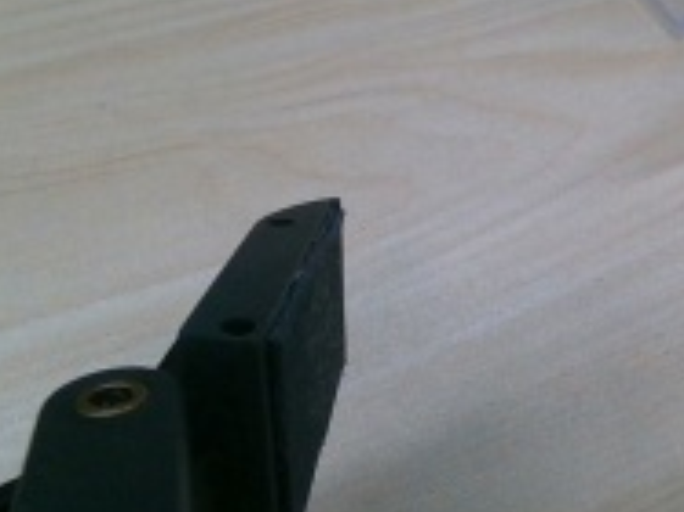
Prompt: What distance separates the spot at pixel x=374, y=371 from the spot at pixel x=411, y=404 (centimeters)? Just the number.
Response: 0.9

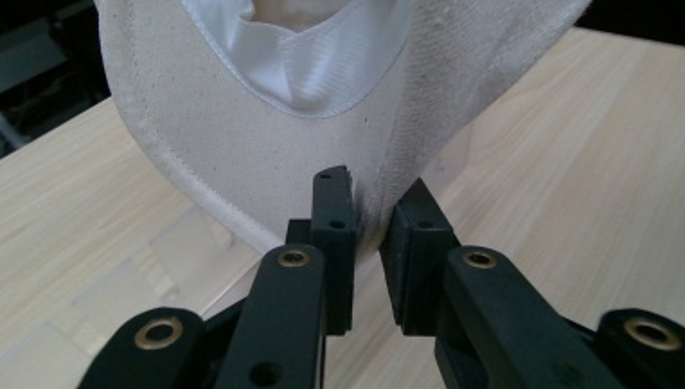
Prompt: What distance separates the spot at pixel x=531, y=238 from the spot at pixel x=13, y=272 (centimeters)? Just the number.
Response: 34.4

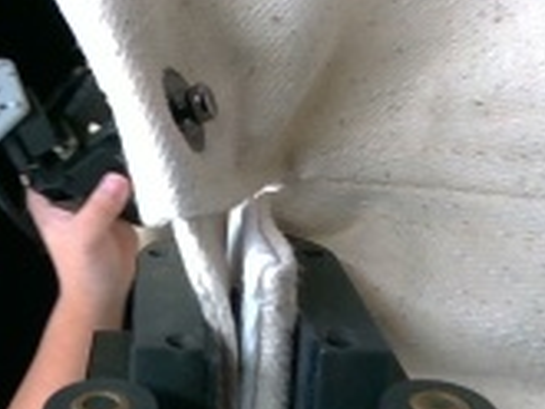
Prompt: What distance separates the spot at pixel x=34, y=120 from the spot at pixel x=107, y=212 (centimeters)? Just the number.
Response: 7.7

